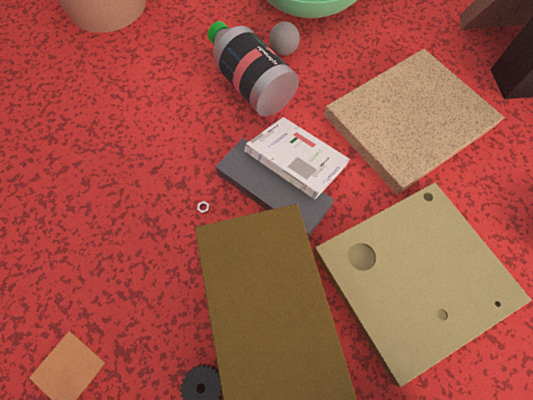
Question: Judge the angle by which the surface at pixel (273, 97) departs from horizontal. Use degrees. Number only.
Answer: 90

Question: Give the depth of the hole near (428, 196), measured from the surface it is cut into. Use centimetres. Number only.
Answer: 0.8

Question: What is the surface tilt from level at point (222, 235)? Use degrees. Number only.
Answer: 0

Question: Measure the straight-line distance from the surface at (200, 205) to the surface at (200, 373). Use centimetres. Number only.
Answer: 17.5

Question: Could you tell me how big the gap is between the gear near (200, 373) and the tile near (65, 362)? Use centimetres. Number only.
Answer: 8.2

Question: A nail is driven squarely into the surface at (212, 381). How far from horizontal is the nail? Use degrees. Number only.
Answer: 90

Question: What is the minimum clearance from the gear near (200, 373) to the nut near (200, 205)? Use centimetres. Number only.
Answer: 15.7

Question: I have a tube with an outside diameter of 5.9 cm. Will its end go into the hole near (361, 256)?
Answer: No.

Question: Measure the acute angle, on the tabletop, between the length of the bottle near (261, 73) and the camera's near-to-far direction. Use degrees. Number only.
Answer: 36

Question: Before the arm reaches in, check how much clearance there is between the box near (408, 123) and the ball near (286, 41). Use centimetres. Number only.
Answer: 10.2

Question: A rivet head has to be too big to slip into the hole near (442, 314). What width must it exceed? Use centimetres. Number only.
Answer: 1.0

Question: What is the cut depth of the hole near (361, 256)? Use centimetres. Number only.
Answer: 0.6

